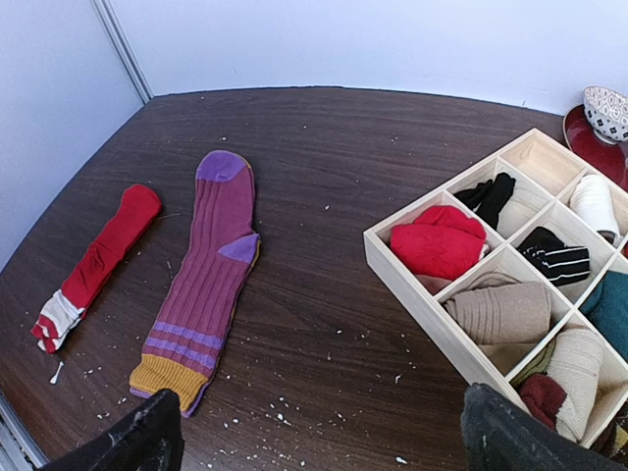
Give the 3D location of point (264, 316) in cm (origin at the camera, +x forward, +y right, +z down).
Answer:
(31.0, -5.2, 8.0)

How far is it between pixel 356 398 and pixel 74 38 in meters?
0.878

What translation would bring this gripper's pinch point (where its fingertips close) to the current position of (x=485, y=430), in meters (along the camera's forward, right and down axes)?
(-0.014, 0.047, 0.003)

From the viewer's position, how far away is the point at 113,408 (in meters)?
0.264

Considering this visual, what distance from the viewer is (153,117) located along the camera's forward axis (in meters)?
0.662

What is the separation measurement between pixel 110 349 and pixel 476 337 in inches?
14.48

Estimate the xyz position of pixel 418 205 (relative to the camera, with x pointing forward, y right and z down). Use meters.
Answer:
(0.298, 0.092, -0.025)

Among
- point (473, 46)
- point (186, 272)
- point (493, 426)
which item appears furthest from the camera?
point (473, 46)

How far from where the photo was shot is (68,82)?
55.5cm

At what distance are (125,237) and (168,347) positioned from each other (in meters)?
0.193

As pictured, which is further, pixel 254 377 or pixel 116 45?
pixel 116 45

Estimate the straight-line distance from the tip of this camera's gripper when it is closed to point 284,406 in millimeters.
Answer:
186

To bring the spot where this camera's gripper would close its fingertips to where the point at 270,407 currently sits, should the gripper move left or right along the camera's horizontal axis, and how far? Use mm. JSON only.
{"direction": "left", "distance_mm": 42}

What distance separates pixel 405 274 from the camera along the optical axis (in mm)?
256

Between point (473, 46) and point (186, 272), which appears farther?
point (473, 46)

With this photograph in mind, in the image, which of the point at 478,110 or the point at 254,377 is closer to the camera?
the point at 254,377

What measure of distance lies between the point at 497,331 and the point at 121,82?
92.4 cm

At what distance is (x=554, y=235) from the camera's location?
10.56 inches

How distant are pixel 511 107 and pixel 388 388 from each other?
0.468 metres

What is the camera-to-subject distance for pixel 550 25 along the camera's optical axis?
34.8cm

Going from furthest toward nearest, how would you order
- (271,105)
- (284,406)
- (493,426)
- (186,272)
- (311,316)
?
(271,105) → (186,272) → (311,316) → (284,406) → (493,426)

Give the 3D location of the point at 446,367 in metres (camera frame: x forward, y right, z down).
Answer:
(0.248, 0.107, 0.112)

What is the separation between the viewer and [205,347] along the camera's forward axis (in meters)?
0.287

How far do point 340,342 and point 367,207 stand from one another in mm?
160

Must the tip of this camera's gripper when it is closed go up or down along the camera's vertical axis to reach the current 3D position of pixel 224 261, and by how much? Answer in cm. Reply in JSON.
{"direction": "up", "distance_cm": 2.4}

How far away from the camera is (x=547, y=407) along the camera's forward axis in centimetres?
16.7

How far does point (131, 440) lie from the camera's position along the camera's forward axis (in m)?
0.063
